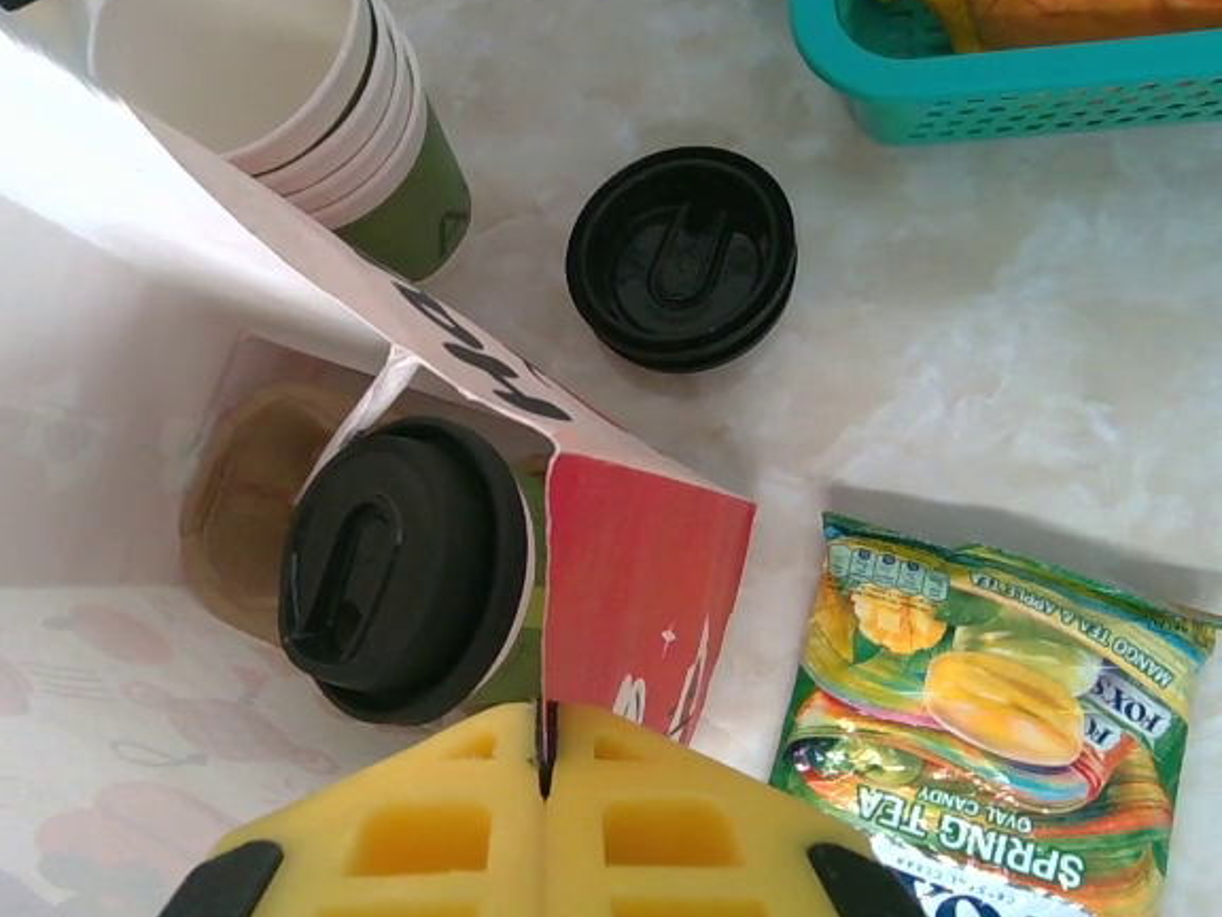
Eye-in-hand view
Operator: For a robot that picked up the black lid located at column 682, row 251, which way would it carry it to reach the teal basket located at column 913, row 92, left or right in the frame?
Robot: Right.
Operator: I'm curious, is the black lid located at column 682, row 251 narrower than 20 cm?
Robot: Yep.
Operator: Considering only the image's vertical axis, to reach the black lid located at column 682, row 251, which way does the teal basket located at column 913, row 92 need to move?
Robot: Down.
